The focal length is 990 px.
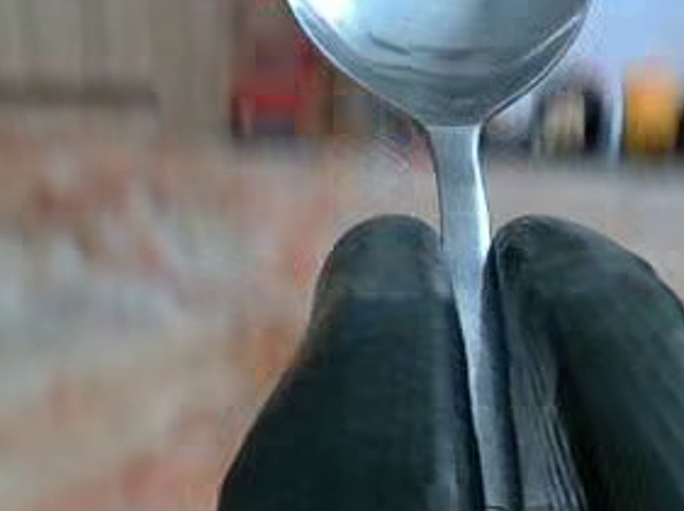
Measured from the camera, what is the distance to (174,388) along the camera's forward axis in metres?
0.454

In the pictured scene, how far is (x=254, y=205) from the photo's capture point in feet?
2.523

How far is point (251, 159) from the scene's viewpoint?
0.905 m

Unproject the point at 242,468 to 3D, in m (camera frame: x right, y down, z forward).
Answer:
(-0.007, 0.014, 0.065)

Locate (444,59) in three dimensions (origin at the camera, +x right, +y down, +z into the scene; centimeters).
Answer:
(1.2, -2.3, 11.9)

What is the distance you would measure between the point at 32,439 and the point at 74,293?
0.175m

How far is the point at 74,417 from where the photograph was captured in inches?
16.83

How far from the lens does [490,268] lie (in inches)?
4.00

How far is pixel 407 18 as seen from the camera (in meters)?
0.119

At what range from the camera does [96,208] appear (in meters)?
0.764

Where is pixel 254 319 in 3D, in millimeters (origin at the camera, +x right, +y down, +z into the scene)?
(-48, 35, 537)

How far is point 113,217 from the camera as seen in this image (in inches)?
28.81

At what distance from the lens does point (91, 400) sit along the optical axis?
44.3cm
